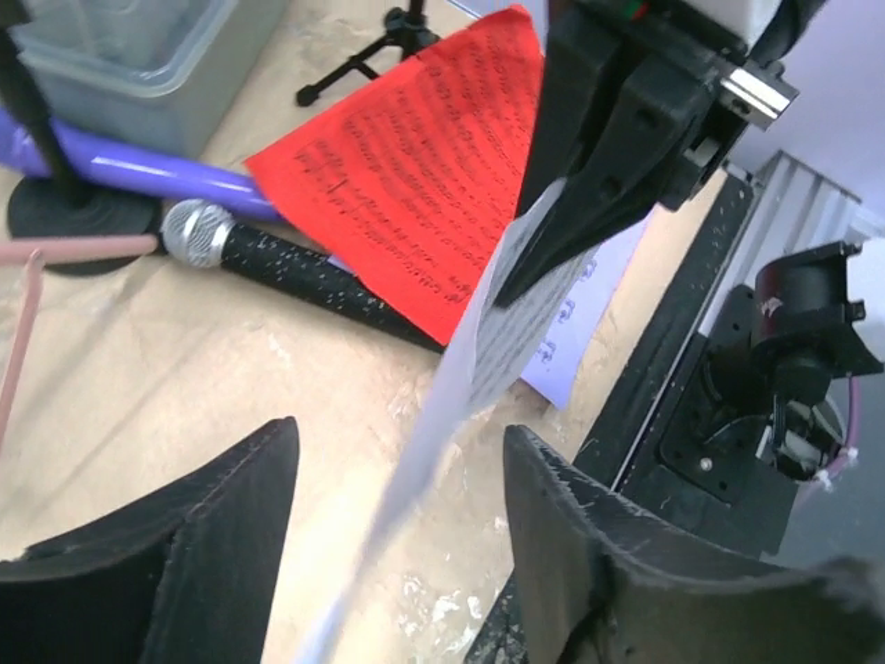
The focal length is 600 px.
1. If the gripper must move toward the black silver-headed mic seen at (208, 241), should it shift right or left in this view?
left
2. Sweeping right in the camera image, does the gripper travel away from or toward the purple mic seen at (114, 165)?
away from
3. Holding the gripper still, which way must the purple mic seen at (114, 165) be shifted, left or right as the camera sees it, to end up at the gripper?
right
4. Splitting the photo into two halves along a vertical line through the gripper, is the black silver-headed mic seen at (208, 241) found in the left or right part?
left
